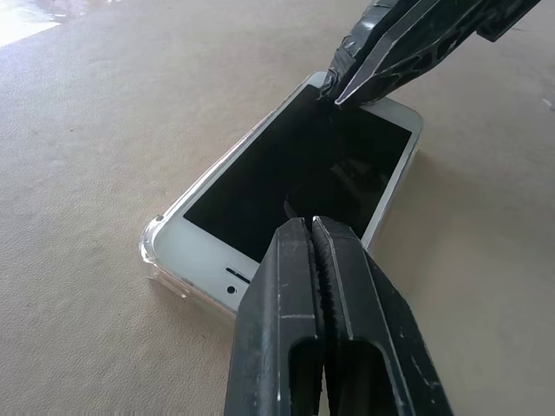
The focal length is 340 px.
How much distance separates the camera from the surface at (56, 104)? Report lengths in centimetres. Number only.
14.5
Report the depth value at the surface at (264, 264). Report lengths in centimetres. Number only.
7.4
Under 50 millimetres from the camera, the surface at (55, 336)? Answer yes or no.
No.
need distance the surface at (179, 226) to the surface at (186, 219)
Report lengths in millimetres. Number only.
3
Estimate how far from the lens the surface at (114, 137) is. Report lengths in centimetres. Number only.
14.0
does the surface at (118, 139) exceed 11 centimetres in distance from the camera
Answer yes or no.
Yes.
